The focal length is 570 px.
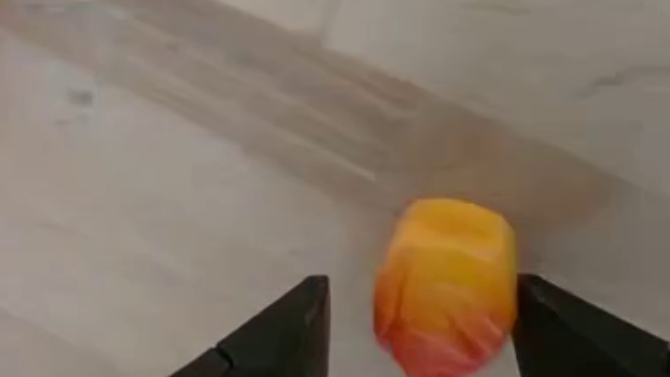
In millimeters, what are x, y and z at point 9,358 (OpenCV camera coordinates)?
(-86, 45, 153)

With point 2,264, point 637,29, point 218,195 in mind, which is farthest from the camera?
point 2,264

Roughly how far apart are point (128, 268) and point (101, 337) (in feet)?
0.074

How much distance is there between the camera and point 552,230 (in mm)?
105

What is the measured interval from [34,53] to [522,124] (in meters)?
0.101

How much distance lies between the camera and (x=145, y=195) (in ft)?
0.416

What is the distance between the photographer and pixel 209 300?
0.131 m

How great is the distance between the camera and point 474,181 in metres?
0.107

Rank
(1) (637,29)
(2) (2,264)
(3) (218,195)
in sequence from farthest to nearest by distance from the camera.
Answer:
(2) (2,264) → (3) (218,195) → (1) (637,29)

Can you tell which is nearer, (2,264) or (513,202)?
(513,202)

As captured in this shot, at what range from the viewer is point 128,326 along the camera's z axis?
0.140 m

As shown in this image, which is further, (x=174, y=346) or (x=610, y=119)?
(x=174, y=346)

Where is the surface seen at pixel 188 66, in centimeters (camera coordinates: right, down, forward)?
(-2.9, -2.4, 11.5)

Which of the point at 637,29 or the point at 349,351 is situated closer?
the point at 637,29

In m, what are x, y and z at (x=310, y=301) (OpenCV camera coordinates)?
(-0.004, 0.018, 0.090)

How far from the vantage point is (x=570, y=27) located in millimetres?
95

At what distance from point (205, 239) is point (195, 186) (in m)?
0.012

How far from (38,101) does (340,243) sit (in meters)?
0.073

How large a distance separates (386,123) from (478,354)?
0.147 feet

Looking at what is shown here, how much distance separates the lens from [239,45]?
0.111 metres

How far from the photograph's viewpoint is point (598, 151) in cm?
9.9

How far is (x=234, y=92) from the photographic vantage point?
0.375 ft
